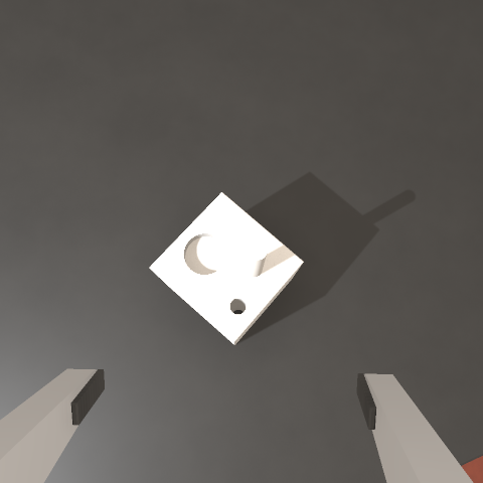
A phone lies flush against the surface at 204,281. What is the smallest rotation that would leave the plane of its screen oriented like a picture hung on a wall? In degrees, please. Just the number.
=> 90
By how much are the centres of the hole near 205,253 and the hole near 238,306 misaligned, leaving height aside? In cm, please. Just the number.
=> 4
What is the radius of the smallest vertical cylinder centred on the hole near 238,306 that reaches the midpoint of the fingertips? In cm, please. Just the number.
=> 3
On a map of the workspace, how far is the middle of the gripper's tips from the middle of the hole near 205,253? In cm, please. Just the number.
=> 7
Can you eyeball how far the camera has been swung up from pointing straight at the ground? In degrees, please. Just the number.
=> 14
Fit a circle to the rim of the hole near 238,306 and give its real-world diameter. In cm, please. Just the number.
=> 1
